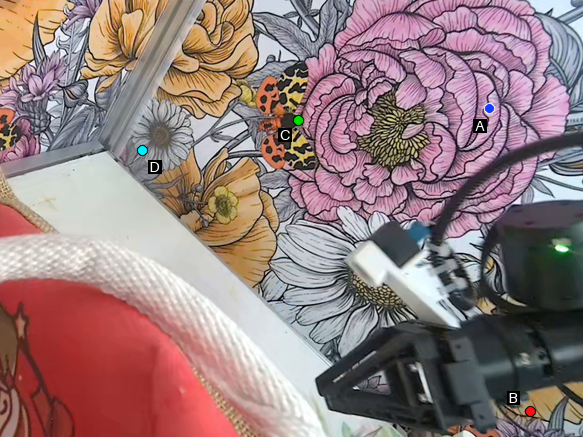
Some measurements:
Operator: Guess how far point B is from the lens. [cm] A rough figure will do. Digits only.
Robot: 78
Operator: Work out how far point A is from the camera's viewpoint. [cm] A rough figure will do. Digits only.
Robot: 67
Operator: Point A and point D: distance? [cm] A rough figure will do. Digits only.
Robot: 54
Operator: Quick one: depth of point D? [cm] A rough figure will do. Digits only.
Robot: 76
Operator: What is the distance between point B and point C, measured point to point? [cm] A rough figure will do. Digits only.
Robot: 57
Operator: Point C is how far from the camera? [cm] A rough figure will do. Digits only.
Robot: 71
